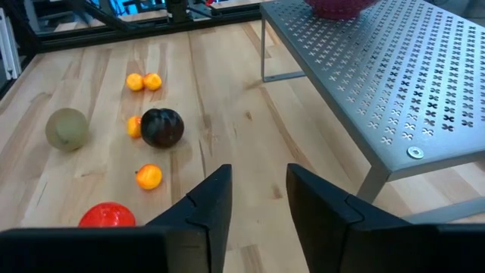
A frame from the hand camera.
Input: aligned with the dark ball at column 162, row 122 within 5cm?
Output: No
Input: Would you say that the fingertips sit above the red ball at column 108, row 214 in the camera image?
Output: Yes.
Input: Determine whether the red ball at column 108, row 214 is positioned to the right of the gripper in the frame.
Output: No
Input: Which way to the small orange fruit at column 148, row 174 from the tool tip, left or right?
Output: Should be left.
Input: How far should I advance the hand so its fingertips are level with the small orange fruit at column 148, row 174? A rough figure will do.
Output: The small orange fruit at column 148, row 174 is 7in ahead.
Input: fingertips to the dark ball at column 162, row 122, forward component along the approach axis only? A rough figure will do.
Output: Around 9in to go.
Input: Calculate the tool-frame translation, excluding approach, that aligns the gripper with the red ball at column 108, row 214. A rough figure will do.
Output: The sideways and vertical offset from the gripper's axis to the red ball at column 108, row 214 is 6in left and 4in down.
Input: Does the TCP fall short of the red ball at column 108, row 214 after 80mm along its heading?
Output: Yes
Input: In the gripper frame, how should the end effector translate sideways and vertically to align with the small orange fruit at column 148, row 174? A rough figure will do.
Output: It's 5in left and 4in down in the gripper's frame.
